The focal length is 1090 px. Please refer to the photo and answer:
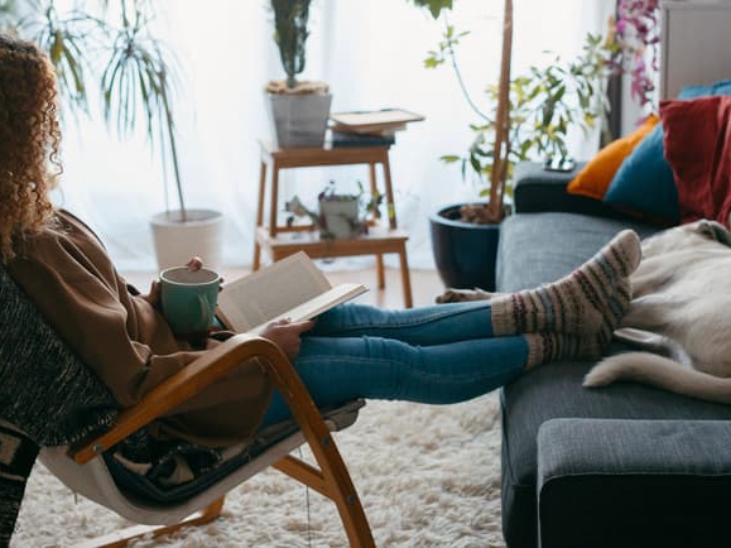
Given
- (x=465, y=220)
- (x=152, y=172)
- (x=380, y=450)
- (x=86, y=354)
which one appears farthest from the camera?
(x=152, y=172)

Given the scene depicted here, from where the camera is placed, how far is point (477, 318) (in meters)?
2.06

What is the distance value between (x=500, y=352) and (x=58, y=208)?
80 cm

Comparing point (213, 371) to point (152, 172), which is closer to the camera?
point (213, 371)

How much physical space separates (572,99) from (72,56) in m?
1.74

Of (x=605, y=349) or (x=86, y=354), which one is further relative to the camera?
(x=605, y=349)

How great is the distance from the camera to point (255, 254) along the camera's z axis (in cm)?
372

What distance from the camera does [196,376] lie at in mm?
1570

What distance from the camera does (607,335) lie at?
204cm

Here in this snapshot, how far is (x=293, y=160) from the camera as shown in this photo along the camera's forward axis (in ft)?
10.9

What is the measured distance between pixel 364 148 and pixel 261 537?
1.52m

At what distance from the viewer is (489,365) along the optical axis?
1.95m

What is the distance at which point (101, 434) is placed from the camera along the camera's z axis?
157cm

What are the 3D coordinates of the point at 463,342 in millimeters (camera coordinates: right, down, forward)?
(182, 127, 1999)

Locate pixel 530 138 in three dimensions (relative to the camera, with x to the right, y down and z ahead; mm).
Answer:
(573, -470, 3753)

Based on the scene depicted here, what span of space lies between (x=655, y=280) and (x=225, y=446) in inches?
40.9

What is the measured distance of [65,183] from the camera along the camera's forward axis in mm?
4092

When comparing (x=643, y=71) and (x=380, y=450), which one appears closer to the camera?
(x=380, y=450)

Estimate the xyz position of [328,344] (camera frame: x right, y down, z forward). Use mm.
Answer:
(-64, 123, 1907)

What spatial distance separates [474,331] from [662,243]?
24.6 inches

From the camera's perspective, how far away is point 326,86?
3.38m

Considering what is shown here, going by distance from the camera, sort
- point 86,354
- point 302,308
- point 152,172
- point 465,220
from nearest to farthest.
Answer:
point 86,354
point 302,308
point 465,220
point 152,172

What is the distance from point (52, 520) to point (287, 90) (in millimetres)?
1575
